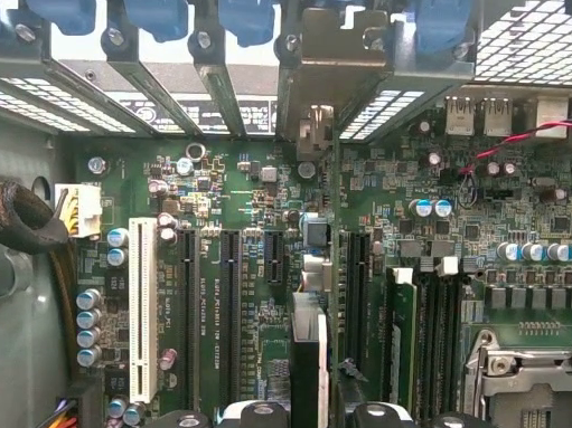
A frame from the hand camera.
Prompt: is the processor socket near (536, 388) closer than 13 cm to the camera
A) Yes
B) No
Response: B)

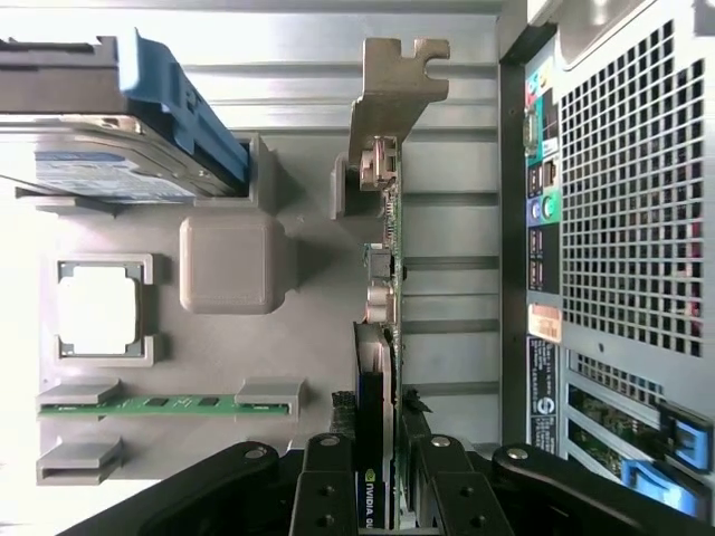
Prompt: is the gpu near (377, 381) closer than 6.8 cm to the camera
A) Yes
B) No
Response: B)

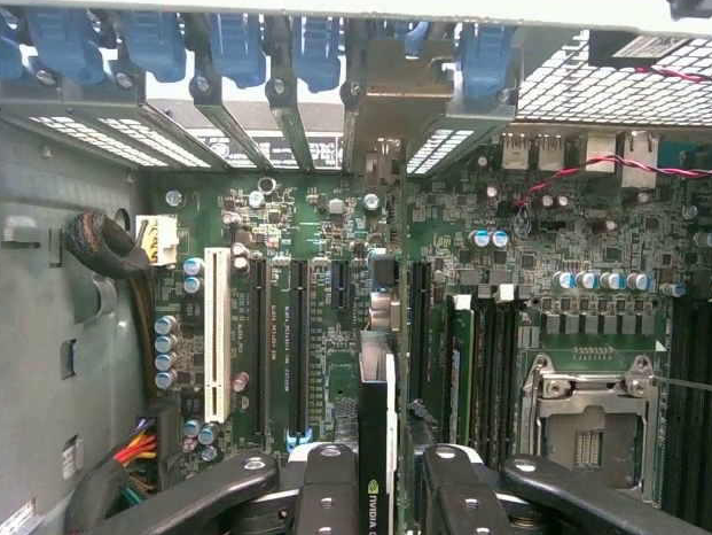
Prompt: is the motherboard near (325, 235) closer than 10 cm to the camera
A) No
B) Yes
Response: A)

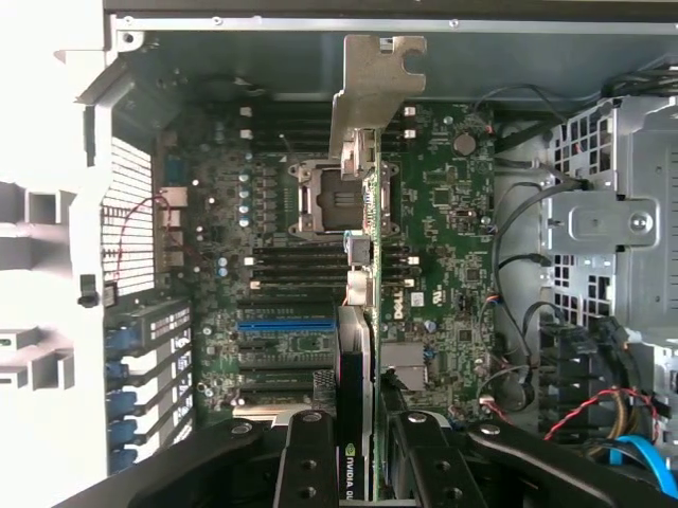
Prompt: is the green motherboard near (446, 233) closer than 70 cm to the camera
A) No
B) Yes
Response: B)

